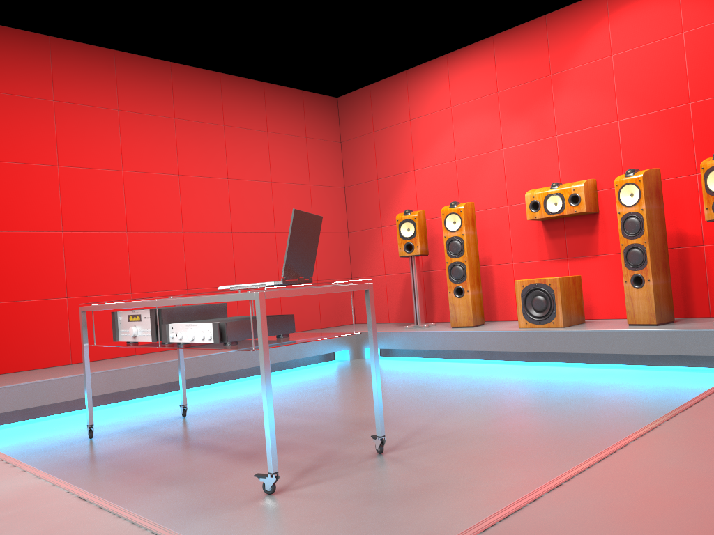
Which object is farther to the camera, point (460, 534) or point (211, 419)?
point (211, 419)

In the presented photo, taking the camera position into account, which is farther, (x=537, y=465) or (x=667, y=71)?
(x=667, y=71)

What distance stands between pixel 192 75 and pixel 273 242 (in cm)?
170

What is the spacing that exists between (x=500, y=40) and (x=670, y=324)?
281cm

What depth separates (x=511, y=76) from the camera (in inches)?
208

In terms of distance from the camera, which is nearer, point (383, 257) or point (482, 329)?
point (482, 329)

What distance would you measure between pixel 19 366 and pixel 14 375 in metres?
0.26

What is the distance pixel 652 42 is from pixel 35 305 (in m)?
4.86

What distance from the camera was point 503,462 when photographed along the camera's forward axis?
219 cm

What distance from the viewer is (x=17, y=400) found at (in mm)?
3630

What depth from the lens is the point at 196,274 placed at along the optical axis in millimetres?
5426

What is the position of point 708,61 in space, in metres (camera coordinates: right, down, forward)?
(2.40, -1.41, 4.22)

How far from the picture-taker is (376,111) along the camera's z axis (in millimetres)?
6413

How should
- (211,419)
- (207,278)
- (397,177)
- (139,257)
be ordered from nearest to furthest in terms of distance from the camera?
1. (211,419)
2. (139,257)
3. (207,278)
4. (397,177)

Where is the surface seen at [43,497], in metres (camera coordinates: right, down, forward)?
(-0.71, 0.52, 1.40)

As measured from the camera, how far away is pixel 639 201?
406cm

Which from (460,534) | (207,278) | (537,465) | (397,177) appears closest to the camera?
(460,534)

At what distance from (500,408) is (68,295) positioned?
10.9 ft

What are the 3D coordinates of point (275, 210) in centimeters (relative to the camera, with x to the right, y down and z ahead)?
(-80, -56, 609)

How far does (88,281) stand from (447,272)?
2849 mm

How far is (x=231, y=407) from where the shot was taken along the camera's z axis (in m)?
3.69

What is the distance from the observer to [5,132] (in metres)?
4.43

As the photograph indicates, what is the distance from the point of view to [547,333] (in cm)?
428
